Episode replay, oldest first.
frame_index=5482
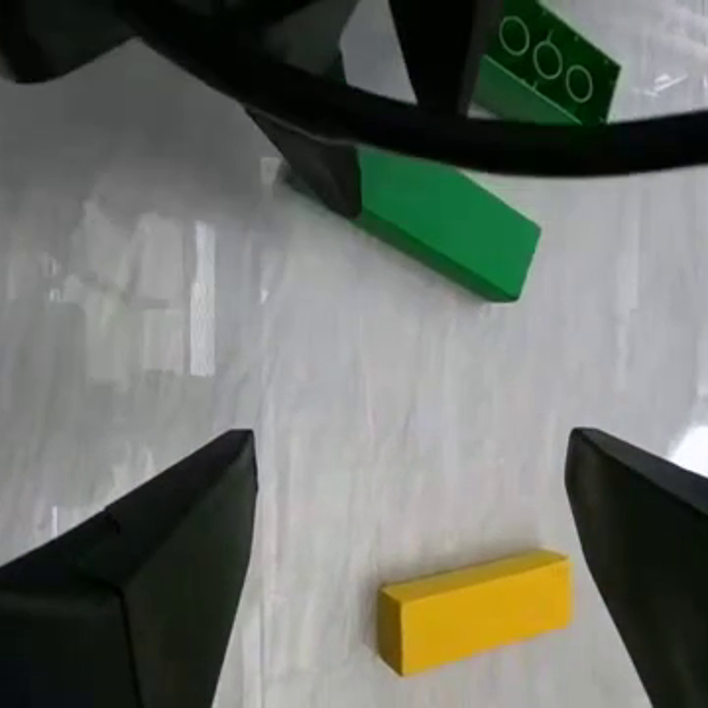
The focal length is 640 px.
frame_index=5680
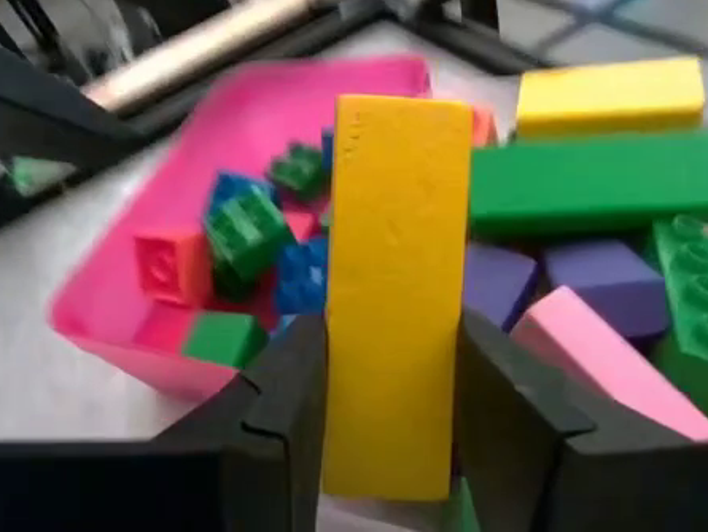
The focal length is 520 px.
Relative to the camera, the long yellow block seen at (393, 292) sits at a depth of 10 cm.
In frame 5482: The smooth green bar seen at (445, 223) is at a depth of 21 cm.
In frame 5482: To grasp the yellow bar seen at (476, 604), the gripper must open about 3 cm.
